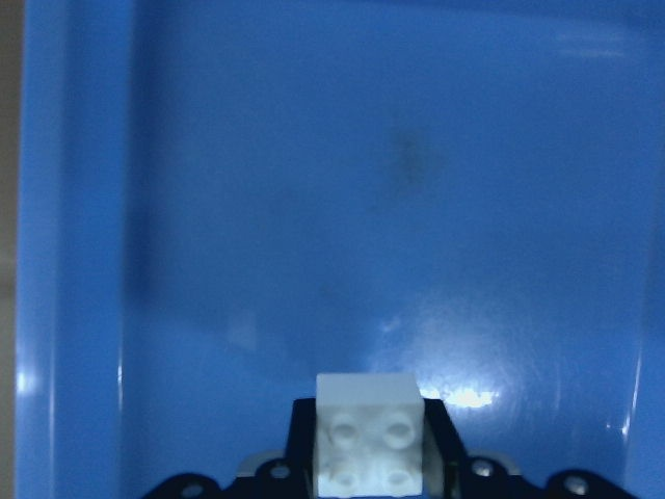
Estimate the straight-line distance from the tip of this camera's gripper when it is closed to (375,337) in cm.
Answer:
3.8

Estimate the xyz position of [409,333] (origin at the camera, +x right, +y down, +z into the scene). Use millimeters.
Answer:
(29, 34, 191)

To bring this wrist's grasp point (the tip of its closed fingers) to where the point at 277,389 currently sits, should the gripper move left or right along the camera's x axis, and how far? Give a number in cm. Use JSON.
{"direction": "left", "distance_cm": 3.5}

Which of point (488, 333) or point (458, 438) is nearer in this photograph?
point (458, 438)

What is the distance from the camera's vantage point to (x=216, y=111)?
0.591ft

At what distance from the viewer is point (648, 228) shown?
194 millimetres

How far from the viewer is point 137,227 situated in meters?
0.18

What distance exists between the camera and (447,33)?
183 millimetres

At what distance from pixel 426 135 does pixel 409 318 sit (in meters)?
0.07

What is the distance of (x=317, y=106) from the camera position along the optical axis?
183 millimetres

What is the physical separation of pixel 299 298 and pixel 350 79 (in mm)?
86

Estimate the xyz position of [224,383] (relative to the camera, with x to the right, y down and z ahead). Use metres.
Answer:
(-0.044, 0.053, 0.189)

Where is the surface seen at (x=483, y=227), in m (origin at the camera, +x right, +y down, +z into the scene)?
(0.058, -0.009, 0.190)

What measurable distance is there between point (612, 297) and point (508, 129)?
0.08 meters

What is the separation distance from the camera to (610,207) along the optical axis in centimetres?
19.3

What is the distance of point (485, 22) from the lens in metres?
0.18

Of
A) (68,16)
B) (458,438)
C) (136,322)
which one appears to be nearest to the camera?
(458,438)

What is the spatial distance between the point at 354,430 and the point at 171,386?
82 mm

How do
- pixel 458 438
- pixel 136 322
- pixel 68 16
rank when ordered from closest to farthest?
1. pixel 458 438
2. pixel 68 16
3. pixel 136 322

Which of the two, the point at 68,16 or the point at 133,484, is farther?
the point at 133,484

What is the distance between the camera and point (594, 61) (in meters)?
0.19

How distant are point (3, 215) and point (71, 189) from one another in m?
0.04

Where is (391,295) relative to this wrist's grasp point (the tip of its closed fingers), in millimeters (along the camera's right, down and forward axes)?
(10, -40, 29)

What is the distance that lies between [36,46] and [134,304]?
3.67 inches

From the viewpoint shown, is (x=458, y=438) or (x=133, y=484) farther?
(x=133, y=484)

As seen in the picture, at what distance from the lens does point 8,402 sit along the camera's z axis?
0.19 meters

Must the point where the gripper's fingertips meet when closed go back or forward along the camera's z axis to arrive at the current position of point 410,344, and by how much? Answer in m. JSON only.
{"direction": "forward", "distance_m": 0.031}
